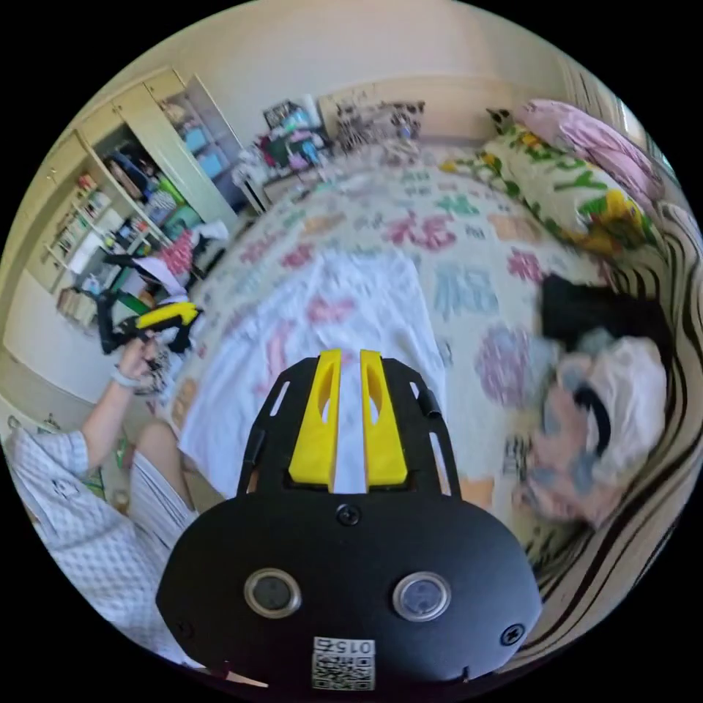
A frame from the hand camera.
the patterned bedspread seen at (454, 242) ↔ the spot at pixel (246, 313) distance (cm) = 61.6
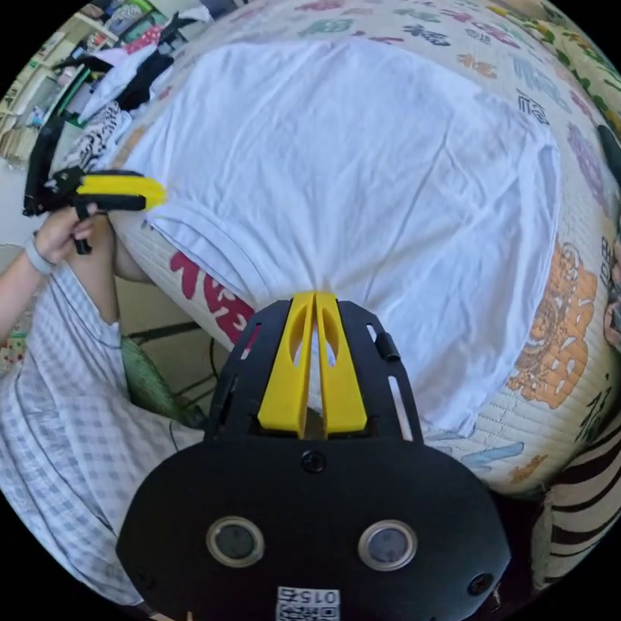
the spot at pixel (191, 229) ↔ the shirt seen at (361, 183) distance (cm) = 18.5
